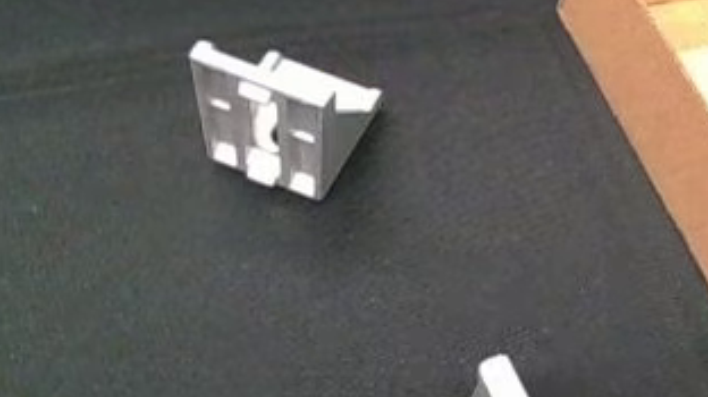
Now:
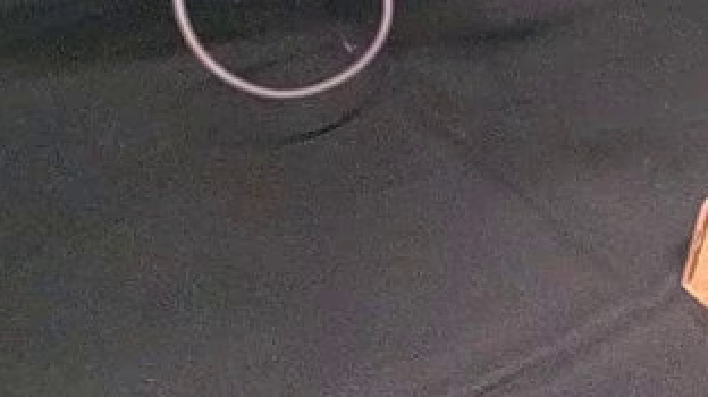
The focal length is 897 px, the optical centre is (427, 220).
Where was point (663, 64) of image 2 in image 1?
out of view
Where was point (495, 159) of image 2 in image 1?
out of view
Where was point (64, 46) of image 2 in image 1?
out of view
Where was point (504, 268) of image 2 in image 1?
out of view
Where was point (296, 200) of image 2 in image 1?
out of view
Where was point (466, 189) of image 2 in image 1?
out of view
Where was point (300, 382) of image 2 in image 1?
out of view
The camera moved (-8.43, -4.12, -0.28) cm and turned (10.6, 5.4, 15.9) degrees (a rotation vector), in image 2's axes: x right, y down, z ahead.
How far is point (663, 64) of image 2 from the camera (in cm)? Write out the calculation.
In image 1: out of view, so can't triangulate
Estimated depth ≈ 39.3 cm
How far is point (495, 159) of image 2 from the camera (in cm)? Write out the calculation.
In image 1: out of view, so can't triangulate
Estimated depth ≈ 34.5 cm
